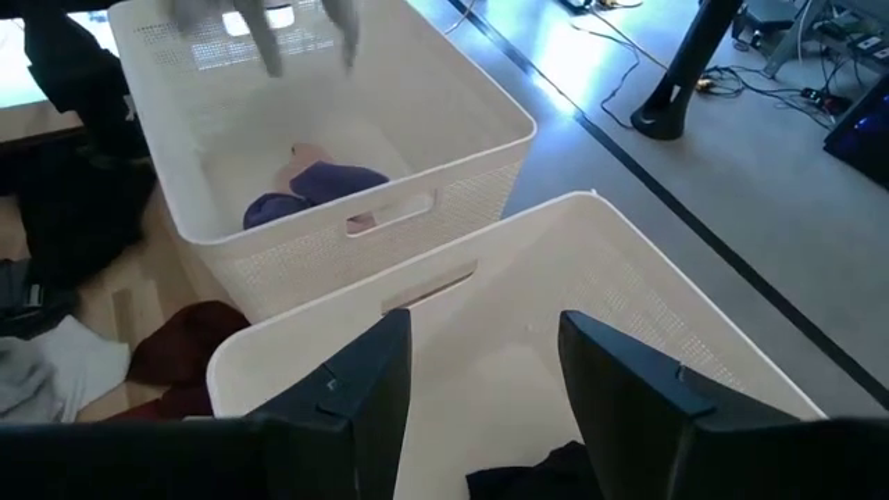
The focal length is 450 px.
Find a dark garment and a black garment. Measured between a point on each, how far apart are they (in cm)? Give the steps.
Dark garment: pixel (81, 199), depth ≈ 55.9 cm
Black garment: pixel (560, 478), depth ≈ 37.6 cm
Difference in the image plane ≈ 61.2 cm
Depth difference = 55.9 - 37.6 = 18.3 cm
Straight-line distance = sqrt(difference in the image plane^2 + depth difference^2) = sqrt(61.2^2 + 18.3^2) = 63.9 cm
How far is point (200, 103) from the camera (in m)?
0.607
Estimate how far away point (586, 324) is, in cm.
9.6
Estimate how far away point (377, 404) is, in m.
0.069
